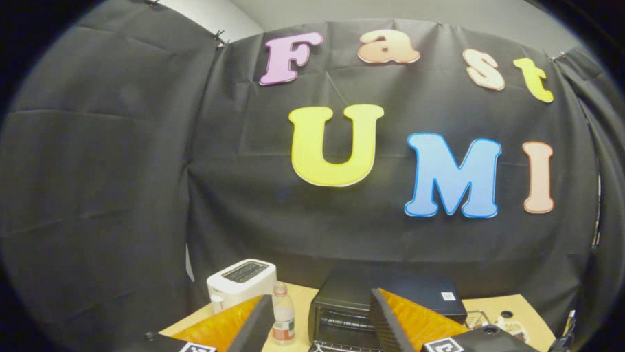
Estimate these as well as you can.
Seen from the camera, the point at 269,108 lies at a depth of 873 mm.
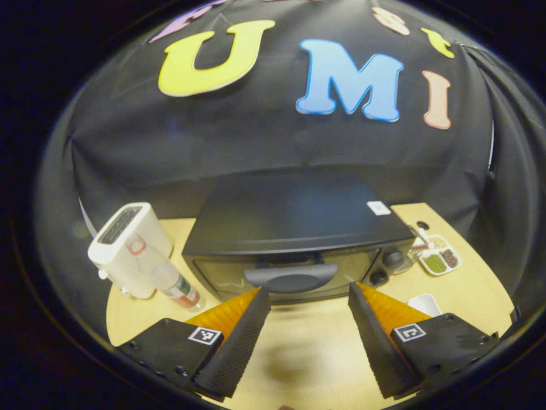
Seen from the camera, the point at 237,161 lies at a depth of 559 mm.
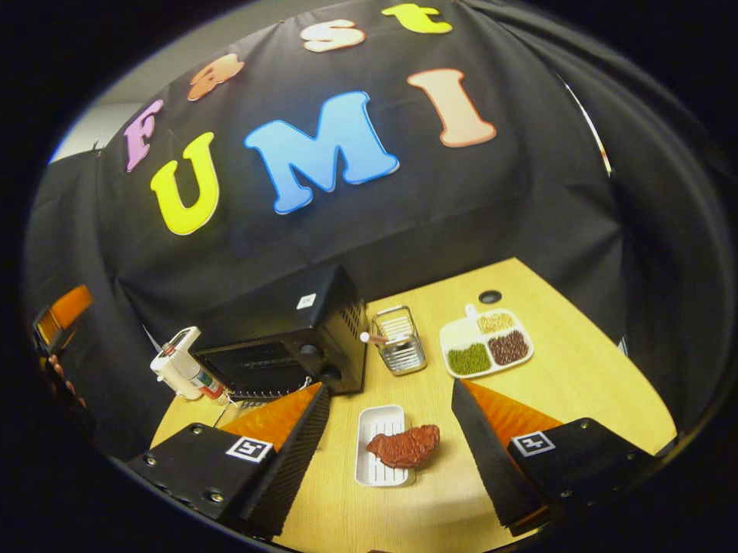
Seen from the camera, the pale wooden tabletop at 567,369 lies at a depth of 271 mm.
